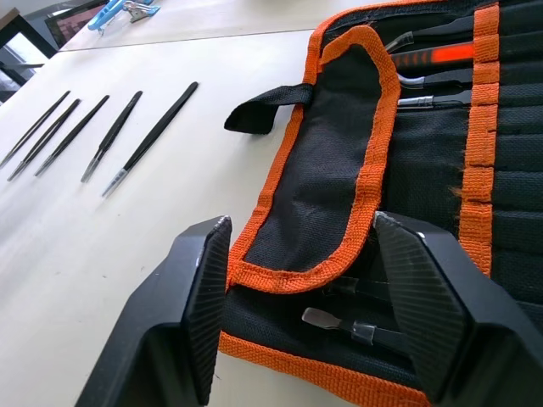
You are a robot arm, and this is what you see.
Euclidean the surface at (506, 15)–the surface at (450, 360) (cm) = 17
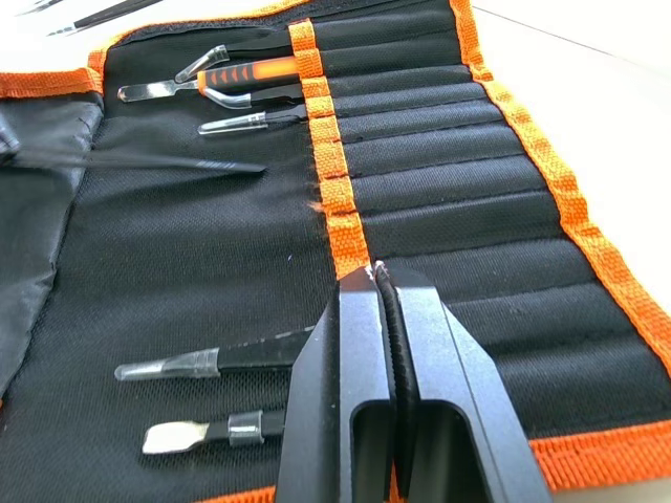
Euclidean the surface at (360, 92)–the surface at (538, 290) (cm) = 10
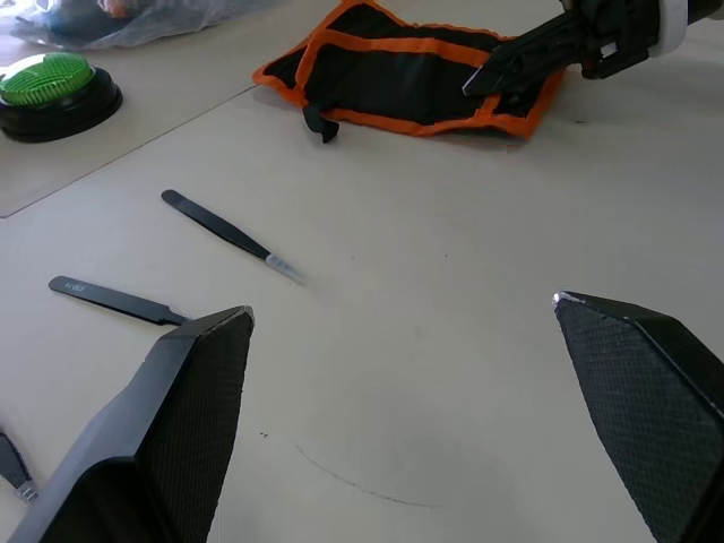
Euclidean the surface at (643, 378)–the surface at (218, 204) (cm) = 23
